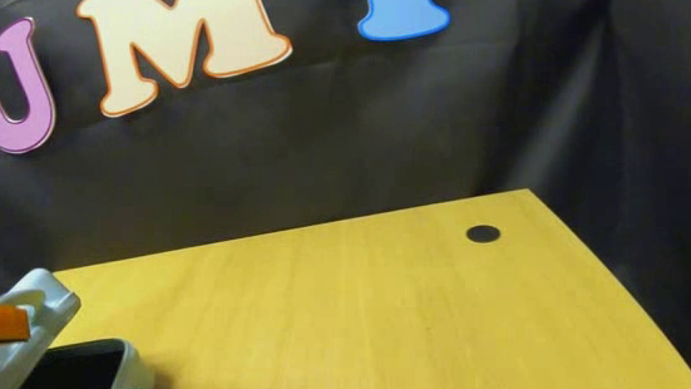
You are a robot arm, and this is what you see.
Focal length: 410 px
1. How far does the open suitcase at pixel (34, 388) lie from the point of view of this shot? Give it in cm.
Approx. 36.3 centimeters
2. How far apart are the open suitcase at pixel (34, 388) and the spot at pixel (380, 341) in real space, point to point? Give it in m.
Approx. 0.488 meters
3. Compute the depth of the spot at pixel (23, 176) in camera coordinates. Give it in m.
Approx. 0.684 meters
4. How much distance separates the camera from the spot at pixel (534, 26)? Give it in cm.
Approx. 63.2 centimeters
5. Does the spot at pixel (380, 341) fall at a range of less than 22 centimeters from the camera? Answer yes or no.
No
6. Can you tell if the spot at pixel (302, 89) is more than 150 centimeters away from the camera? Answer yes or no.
No
